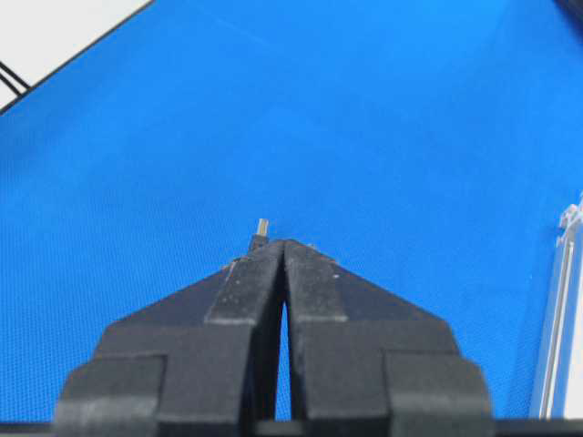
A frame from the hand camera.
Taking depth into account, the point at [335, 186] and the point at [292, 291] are 192 mm apart.
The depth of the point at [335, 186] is 304 mm.
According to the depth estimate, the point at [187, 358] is 83 mm from the camera.
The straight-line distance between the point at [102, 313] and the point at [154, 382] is 166 mm.
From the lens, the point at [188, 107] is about 317 mm away.
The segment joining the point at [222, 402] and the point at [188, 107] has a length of 258 mm.
